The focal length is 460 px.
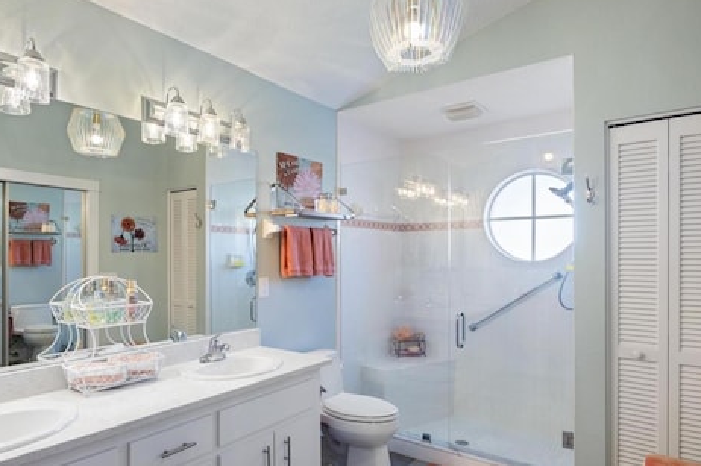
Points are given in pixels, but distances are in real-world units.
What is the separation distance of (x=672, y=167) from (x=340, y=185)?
6.68 feet

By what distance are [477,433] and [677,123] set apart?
2246 mm

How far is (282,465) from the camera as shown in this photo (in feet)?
6.82

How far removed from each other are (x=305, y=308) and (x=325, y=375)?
0.49 meters

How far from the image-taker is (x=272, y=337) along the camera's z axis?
2.90 meters

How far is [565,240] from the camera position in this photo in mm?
3341

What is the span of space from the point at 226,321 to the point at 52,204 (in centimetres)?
109

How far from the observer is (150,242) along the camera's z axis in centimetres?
220

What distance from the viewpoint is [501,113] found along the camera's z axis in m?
3.52

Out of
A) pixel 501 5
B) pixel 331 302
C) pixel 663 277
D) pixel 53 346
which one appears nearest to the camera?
pixel 53 346

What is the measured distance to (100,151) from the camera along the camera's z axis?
2.06 meters

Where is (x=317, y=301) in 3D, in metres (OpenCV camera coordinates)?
(-0.24, 0.50, 3.28)

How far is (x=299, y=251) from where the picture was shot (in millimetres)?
3043

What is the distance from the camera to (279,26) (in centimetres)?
254

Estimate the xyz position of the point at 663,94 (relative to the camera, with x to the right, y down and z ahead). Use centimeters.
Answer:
(149, -65, 233)

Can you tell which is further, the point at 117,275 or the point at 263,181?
the point at 263,181

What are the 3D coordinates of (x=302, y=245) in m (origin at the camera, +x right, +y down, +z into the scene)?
(-0.32, 0.09, 3.06)

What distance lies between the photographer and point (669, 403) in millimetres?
2258

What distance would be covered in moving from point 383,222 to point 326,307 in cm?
92

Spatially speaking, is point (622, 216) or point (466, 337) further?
point (466, 337)

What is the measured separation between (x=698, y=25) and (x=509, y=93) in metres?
1.03

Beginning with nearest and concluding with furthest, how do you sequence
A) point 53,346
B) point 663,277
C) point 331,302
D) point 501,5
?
point 53,346 → point 663,277 → point 501,5 → point 331,302

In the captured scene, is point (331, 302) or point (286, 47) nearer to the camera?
point (286, 47)
